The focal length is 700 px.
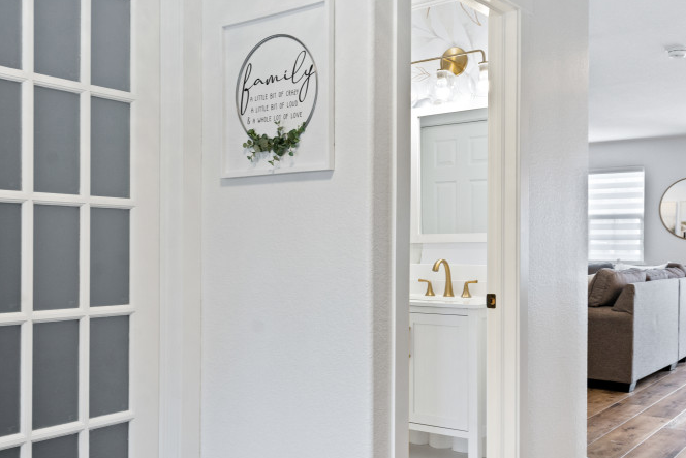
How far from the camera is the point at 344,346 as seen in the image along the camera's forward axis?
196cm

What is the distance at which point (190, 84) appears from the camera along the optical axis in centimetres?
228

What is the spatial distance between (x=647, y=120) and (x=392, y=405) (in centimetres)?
597

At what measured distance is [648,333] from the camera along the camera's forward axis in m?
5.62

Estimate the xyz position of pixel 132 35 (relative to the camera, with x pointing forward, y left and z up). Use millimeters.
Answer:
(2178, 648, 594)

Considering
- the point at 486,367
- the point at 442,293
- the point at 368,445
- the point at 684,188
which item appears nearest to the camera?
the point at 368,445

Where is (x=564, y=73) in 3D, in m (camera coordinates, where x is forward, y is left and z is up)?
(3.01, -0.94, 0.66)

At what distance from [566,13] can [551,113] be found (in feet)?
1.57

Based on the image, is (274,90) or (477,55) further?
(477,55)

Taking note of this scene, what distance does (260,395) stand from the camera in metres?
2.14

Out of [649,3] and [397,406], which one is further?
[649,3]

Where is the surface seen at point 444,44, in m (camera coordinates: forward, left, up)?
(3.65, -0.52, 0.94)

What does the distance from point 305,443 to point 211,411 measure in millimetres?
386

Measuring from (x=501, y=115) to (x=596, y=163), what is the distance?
6398 mm

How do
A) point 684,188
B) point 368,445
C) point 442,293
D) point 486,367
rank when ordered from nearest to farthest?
point 368,445 < point 486,367 < point 442,293 < point 684,188

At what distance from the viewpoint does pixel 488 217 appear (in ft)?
8.66

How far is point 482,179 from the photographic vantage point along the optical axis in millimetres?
3485

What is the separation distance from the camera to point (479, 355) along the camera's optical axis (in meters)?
3.00

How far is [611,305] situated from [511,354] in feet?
10.8

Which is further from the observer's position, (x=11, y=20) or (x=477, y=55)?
(x=477, y=55)

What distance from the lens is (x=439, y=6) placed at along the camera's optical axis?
3.42 metres

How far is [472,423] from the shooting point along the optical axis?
296cm

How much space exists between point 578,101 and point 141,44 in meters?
1.91
